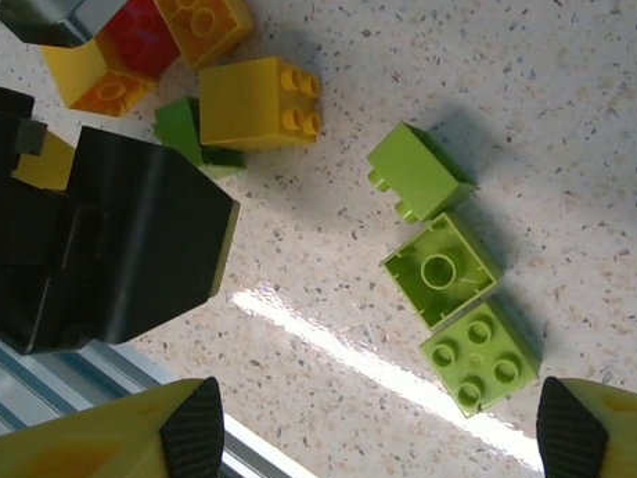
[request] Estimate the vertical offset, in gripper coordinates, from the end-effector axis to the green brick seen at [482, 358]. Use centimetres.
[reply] 6.3 down
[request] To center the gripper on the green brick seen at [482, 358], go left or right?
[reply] right
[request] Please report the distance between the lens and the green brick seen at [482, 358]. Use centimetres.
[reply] 19.4
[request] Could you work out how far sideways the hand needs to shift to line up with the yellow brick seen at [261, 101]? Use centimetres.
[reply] 4.6 to the left
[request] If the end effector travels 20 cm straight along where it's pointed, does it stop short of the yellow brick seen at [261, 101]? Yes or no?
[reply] No
